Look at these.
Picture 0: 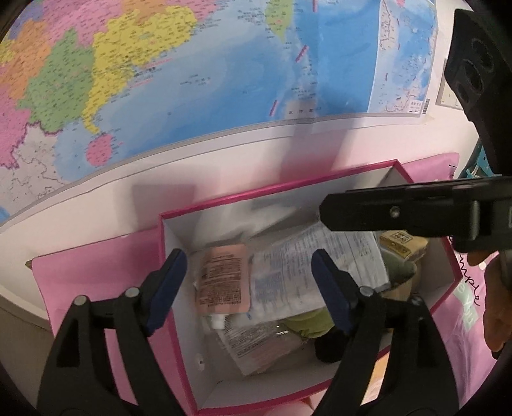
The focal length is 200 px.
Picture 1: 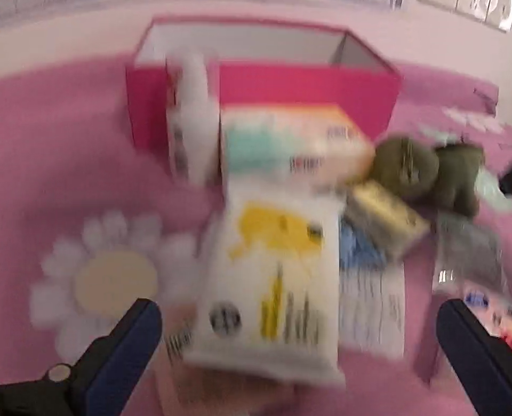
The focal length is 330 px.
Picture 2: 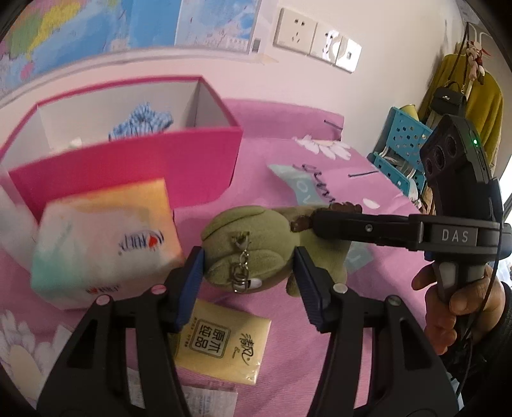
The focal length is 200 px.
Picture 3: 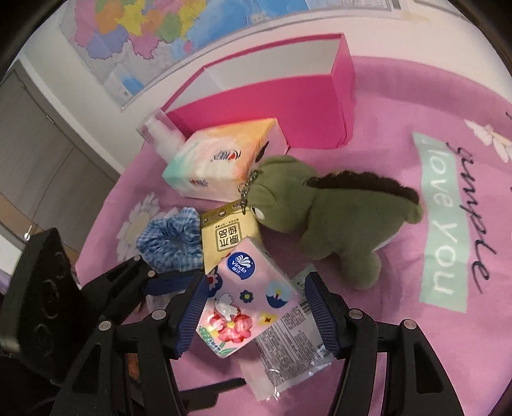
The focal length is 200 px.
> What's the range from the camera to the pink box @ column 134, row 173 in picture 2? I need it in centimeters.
approx. 14.2 cm
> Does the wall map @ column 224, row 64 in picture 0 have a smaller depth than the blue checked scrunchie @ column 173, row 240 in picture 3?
yes
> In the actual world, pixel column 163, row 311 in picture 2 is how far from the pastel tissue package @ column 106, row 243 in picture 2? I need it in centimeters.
approx. 7.1 cm
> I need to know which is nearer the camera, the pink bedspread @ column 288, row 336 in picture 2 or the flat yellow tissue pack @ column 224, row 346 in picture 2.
the flat yellow tissue pack
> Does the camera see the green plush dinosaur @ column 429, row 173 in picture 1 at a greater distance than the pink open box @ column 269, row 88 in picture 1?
no
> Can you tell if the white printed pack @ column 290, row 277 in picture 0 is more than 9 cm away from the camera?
yes
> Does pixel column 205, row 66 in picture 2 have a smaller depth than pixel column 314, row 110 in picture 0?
no
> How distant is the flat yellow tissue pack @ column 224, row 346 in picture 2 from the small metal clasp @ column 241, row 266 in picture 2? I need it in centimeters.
approx. 6.1 cm
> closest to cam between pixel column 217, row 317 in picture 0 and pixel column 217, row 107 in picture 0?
pixel column 217, row 107 in picture 0
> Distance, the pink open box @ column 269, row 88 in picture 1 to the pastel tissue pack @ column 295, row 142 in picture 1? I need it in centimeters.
approx. 7.5 cm
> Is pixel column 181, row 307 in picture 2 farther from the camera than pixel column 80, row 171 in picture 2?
no
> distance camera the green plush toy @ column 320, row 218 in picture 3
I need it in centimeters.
approx. 11.8 cm
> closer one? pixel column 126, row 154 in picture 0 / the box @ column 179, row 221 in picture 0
pixel column 126, row 154 in picture 0
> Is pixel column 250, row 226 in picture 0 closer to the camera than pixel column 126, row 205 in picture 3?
yes
